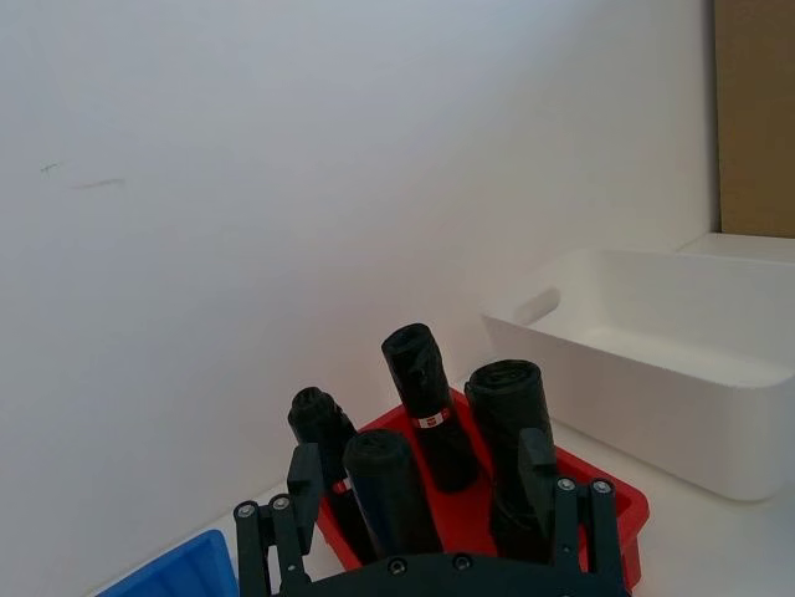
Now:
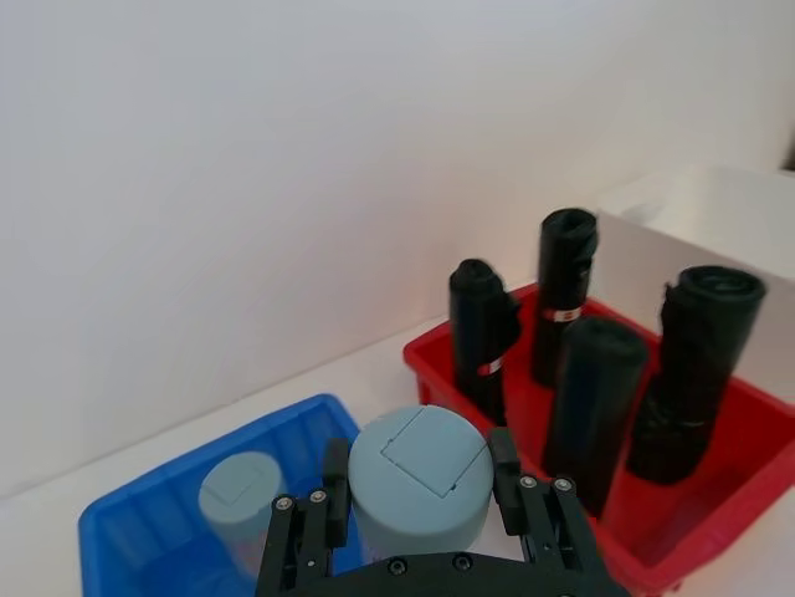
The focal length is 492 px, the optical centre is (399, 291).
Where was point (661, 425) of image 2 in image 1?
[509, 521]
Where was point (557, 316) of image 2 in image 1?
[421, 424]
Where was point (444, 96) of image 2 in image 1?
[313, 245]
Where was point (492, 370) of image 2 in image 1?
[347, 486]
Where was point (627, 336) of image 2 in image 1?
[392, 443]
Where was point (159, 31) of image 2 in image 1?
[47, 252]
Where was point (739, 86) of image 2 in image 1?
[626, 172]
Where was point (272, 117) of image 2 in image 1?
[155, 294]
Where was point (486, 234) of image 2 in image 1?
hidden
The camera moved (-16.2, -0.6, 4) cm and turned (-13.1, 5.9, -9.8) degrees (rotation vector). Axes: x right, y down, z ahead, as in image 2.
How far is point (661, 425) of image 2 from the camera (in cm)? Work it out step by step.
Same point in image 1: (509, 521)
Lens distortion: small
With the camera's turn undone = (509, 521) rotated by (13.1, -5.9, 9.8) degrees = (423, 403)
Disparity in x = 423 - 661 = -238 px
Pixels from centre = 423 - 399 = 24 px
Depth = (focal length * move right - pixels from centre * move ahead) / disparity = (492 * (-16.2) - 24 * 4) / (-238) = (-7970.4 - 96) / (-238) = -8066.4 / (-238) = 33.9 cm
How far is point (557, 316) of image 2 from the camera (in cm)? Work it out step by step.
Same point in image 1: (421, 424)
Lens distortion: small
With the camera's turn undone = (421, 424) rotated by (13.1, -5.9, 9.8) degrees = (358, 306)
Disparity in x = 358 - 557 = -199 px
Pixels from centre = 358 - 399 = -41 px
Depth = (focal length * move right - pixels from centre * move ahead) / disparity = (492 * (-16.2) - (-41) * 4) / (-199) = (-7970.4 - (-164)) / (-199) = -7806.4 / (-199) = 39.2 cm
